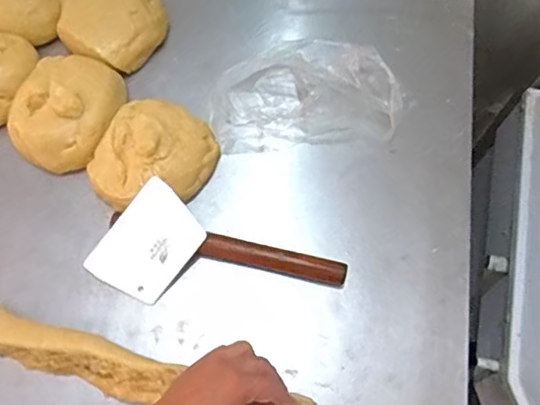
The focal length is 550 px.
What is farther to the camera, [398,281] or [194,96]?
[194,96]

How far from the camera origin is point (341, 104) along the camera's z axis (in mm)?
697

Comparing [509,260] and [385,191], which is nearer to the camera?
[385,191]

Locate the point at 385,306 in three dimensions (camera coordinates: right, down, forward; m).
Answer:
(0.132, 0.119, 0.632)

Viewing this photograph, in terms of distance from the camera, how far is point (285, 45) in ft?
2.34

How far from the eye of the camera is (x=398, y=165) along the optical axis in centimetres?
70.0

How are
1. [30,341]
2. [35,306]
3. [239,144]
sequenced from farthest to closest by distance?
[239,144] > [35,306] > [30,341]

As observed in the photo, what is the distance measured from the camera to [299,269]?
632 mm

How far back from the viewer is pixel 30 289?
64.5cm

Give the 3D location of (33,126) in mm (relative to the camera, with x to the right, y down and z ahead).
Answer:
(-284, -91, 663)

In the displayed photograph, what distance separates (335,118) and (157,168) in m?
0.23

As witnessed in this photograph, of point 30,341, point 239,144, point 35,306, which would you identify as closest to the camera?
point 30,341

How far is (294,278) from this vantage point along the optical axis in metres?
0.64

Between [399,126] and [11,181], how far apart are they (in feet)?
1.61

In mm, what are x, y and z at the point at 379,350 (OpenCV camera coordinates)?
(122, 165, 617)

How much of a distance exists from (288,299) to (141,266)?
0.17 metres

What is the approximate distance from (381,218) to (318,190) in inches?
3.35

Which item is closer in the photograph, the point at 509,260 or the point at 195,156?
the point at 195,156

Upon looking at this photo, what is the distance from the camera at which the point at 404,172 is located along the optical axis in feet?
2.29

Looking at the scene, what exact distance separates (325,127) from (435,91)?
0.16 m

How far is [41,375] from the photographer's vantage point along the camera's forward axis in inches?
23.60

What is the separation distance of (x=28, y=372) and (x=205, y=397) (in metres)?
0.23

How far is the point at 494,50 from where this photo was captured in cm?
88.4
